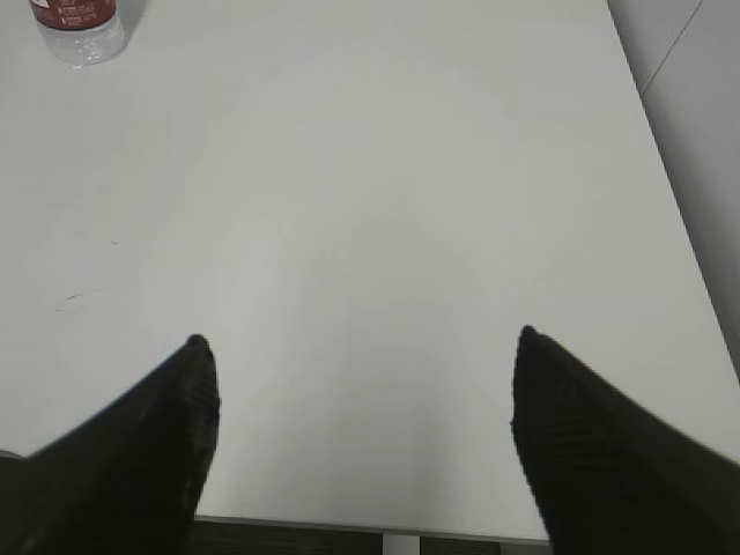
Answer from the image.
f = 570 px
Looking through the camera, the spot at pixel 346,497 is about 33 centimeters away.
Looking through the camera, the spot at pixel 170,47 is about 51 centimeters away.
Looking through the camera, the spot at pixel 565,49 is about 60 centimeters away.
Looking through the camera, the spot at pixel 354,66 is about 53 centimeters away.
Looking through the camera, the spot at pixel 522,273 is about 43 centimeters away.
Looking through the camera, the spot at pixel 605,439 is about 8 centimeters away.
